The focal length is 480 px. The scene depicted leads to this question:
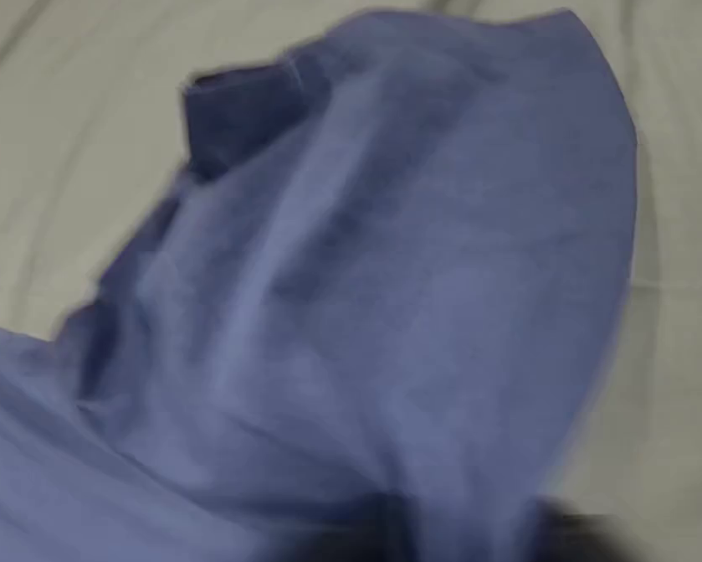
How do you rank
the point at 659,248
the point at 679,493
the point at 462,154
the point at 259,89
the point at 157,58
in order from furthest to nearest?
1. the point at 157,58
2. the point at 259,89
3. the point at 462,154
4. the point at 659,248
5. the point at 679,493

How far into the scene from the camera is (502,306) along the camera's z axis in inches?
4.43

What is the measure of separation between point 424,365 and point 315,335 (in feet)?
0.097

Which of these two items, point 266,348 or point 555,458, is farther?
point 266,348

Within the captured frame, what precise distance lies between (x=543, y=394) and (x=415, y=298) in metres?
0.040

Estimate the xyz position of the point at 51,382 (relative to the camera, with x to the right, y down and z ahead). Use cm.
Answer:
(-10.2, 3.1, 14.0)

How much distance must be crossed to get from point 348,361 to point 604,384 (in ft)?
0.211

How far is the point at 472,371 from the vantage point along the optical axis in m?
0.108

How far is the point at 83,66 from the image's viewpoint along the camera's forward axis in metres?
0.239

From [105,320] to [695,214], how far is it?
188 millimetres

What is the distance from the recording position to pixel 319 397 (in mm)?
115

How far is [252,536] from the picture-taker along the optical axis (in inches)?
4.36

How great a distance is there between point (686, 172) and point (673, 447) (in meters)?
0.085

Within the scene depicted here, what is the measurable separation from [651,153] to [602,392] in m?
0.079

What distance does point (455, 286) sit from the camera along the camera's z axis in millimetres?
117

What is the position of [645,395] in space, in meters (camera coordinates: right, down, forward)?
(0.072, 0.029, 0.100)

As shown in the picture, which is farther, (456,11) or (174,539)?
(456,11)

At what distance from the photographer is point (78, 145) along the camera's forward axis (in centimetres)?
20.4

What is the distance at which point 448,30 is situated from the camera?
154mm

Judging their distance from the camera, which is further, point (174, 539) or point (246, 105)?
point (246, 105)

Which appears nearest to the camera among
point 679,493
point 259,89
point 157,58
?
point 679,493

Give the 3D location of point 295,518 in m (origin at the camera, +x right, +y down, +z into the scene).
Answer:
(-0.016, 0.058, 0.108)

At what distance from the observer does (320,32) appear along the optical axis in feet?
0.611
